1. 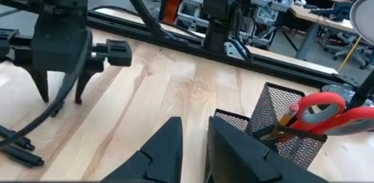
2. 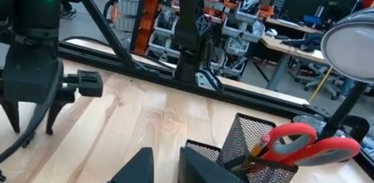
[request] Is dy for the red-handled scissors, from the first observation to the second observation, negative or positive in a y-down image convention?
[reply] Positive
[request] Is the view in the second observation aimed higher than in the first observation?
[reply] Yes
